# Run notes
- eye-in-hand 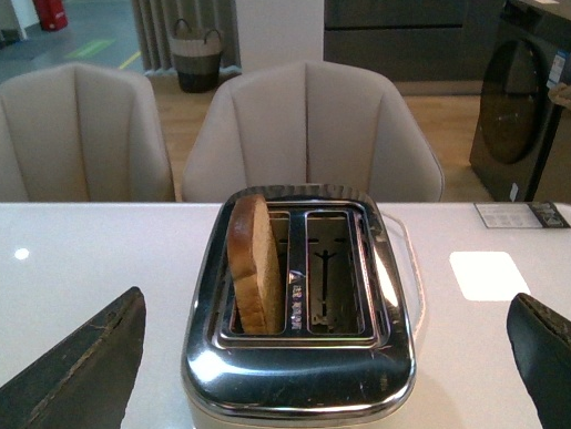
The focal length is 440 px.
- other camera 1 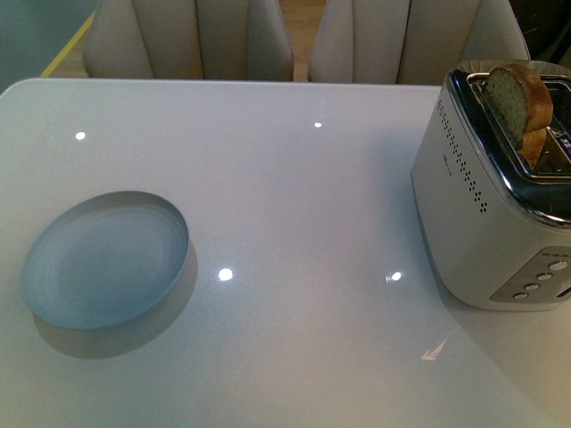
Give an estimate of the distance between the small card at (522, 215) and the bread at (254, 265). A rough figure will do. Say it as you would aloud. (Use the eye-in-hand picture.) fifty-nine centimetres
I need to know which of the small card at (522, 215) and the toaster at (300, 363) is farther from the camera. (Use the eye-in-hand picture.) the small card
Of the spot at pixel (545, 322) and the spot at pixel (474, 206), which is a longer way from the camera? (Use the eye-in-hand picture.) the spot at pixel (474, 206)
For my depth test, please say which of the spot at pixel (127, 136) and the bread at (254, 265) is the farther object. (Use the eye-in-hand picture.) the spot at pixel (127, 136)
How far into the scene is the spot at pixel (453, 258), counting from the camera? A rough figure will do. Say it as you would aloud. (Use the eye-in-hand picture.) sixty-five centimetres
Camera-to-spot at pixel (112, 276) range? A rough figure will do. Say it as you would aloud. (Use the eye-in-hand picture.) sixty-four centimetres
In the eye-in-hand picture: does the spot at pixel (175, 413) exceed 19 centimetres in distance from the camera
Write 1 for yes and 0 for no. 1
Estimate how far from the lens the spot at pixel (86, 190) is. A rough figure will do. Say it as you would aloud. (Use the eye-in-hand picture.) one hundred one centimetres
